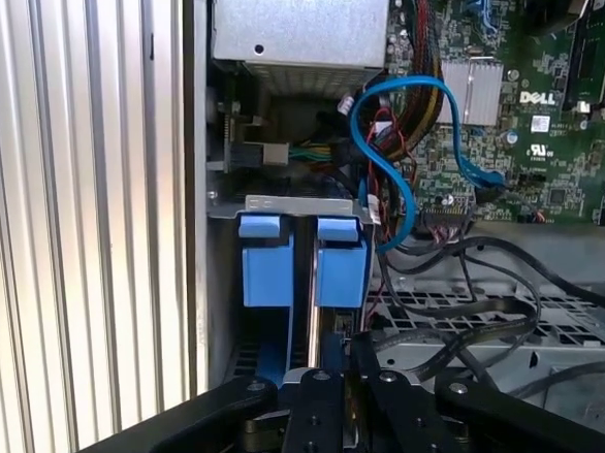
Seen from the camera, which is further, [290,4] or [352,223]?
[352,223]

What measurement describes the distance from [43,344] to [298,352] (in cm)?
24.3

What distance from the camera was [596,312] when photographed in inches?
11.34

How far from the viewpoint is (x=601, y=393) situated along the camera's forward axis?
20.6cm

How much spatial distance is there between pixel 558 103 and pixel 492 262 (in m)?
0.130

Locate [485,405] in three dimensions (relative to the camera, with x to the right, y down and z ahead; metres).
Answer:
(0.043, 0.042, 0.094)

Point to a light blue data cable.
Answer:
[444,88]

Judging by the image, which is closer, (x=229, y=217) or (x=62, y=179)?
(x=229, y=217)

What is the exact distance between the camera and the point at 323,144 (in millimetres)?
245

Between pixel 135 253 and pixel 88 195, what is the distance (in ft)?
0.184

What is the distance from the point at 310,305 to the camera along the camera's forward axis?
7.28 inches

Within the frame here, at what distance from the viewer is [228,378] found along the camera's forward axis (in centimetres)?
23.9

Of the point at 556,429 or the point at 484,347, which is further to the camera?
the point at 484,347

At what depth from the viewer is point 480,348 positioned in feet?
0.813

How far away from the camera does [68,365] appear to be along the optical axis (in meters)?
0.340

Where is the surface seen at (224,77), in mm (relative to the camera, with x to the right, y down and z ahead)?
(-32, -62, 169)

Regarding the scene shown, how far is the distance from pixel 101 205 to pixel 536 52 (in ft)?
1.112

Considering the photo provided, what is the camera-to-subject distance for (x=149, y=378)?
0.347 meters
